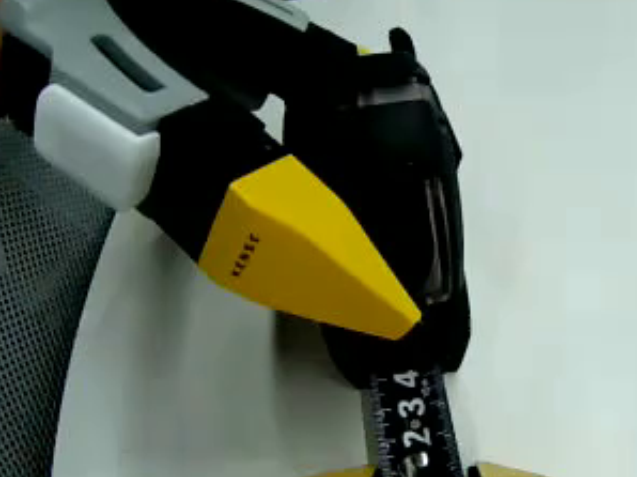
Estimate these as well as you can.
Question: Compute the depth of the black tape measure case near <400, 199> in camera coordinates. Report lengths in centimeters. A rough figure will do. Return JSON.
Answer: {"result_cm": 11}

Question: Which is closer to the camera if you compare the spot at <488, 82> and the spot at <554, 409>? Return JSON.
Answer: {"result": "spot at <554, 409>"}

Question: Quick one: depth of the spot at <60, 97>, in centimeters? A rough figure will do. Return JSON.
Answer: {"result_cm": 9}

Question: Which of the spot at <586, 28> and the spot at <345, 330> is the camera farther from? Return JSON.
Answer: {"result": "spot at <586, 28>"}

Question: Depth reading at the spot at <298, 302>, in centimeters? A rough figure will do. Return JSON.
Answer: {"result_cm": 11}

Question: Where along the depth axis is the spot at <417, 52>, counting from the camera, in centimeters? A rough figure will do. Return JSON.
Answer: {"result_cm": 30}

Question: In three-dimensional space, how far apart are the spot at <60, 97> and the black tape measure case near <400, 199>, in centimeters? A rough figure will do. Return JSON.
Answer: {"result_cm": 9}

